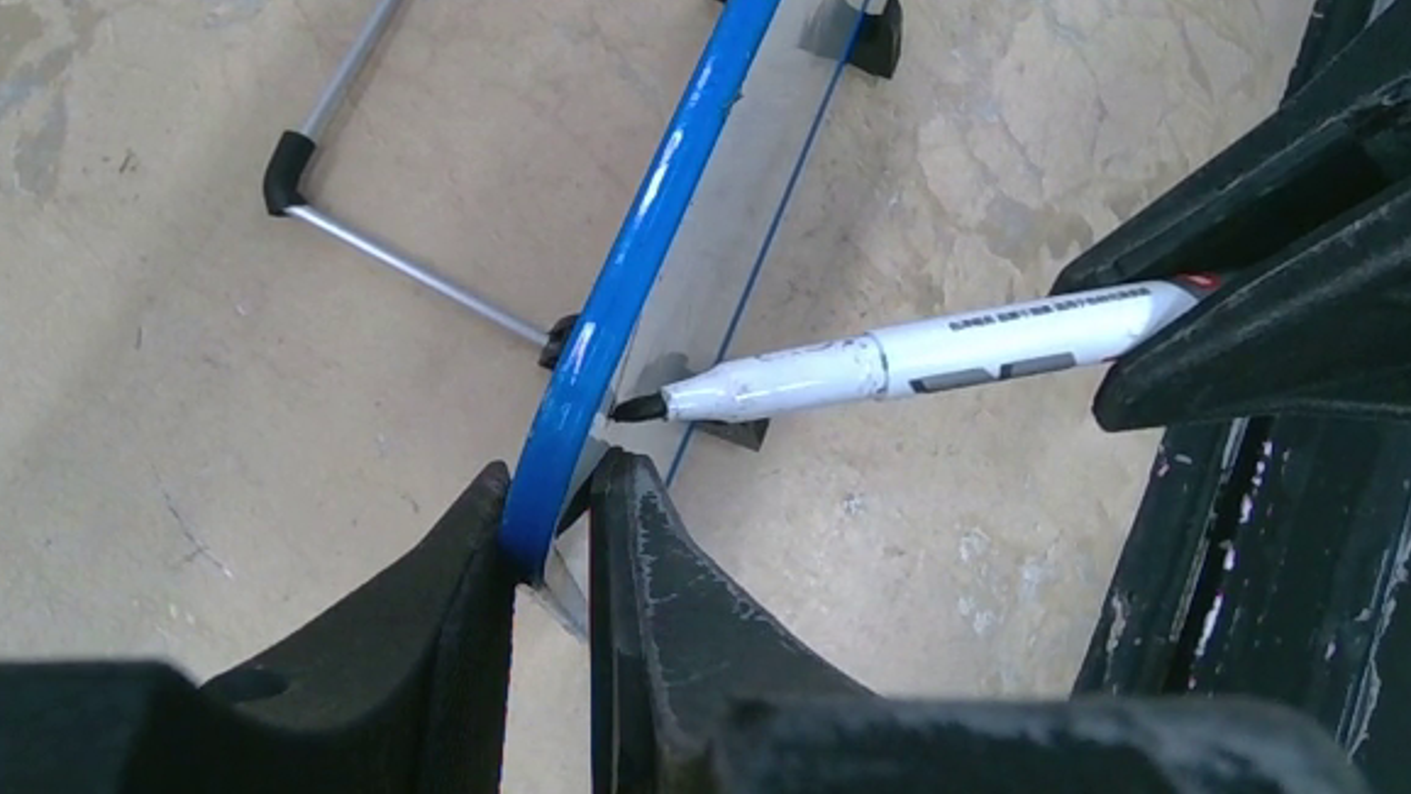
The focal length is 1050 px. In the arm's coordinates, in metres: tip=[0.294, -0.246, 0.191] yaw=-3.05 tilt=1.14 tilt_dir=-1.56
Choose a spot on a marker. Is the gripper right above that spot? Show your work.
Marker: pixel (1072, 331)
Going straight down, the gripper lands at: (570, 477)
Gap right in the picture ≈ 0.063 m
Gap up in the picture ≈ 0.017 m
Picture right, in the arm's axes = (cos(yaw), sin(yaw)) = (cos(-3.05), sin(-3.05)) = (-0.996, -0.091)
Picture up, in the arm's axes = (-sin(yaw), cos(yaw)) = (0.091, -0.996)
Move = gap right * picture right + gap up * picture up = 0.063 * (-0.996, -0.091) + 0.017 * (0.091, -0.996) = (-0.061, -0.023) m
New position = tip + move = (0.294, -0.246) + (-0.061, -0.023) = (0.233, -0.269) m
Length of the move = sqrt((-0.061)^2 + (-0.023)^2) = 0.065 m
Lined up (within 0.02 m)? 0.065 >= 0.02, so no
